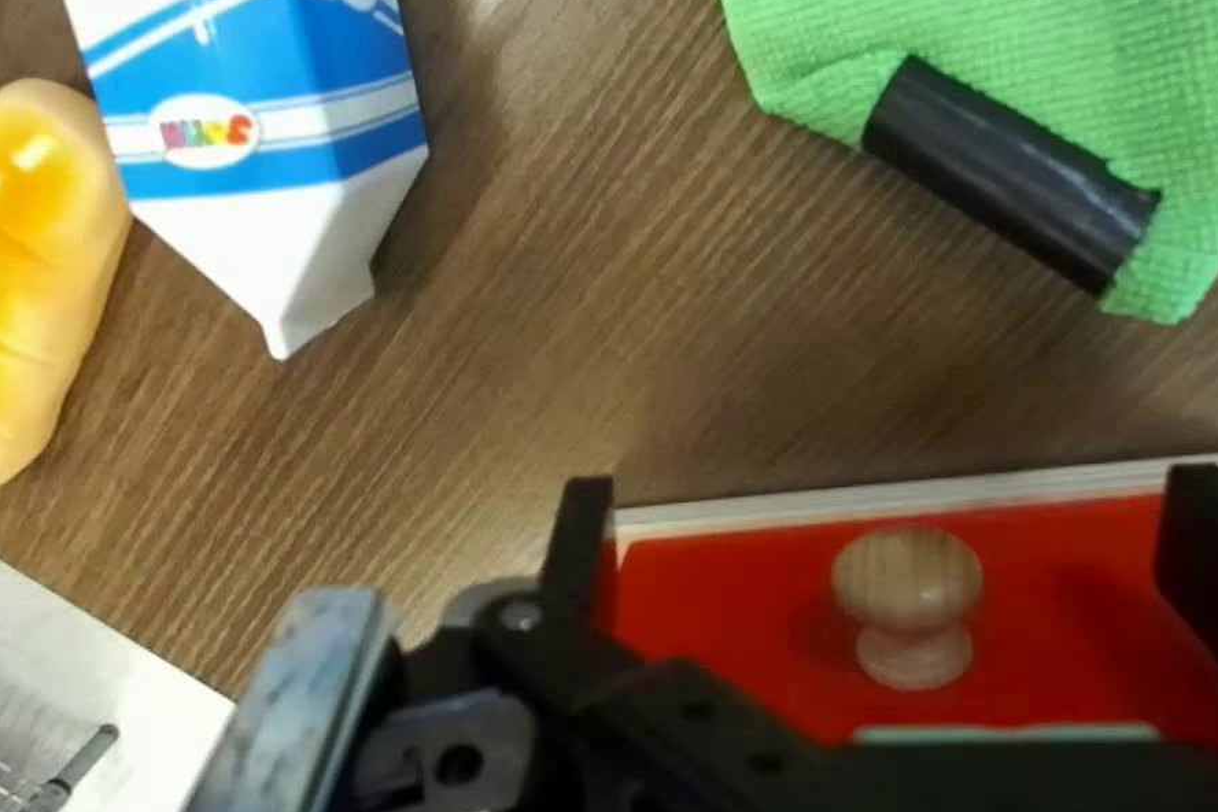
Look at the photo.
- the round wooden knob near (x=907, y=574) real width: 2.0 cm
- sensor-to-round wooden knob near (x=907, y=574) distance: 16.4 cm
